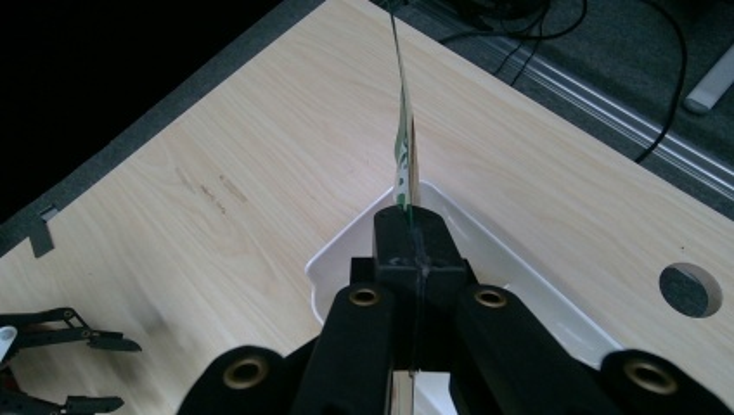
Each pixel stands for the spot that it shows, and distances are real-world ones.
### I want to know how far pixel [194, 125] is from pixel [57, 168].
Approximately 890 mm

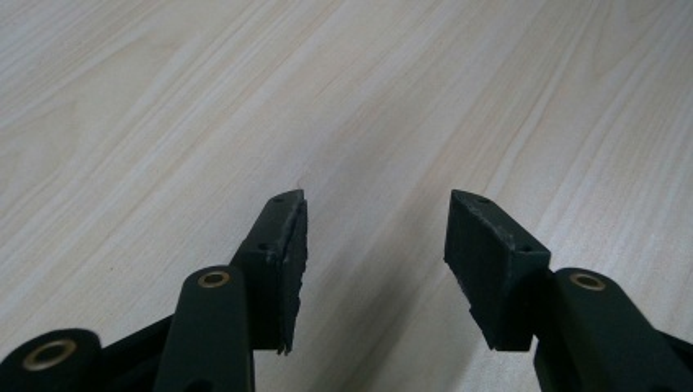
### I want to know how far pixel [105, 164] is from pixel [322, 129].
Approximately 93 mm

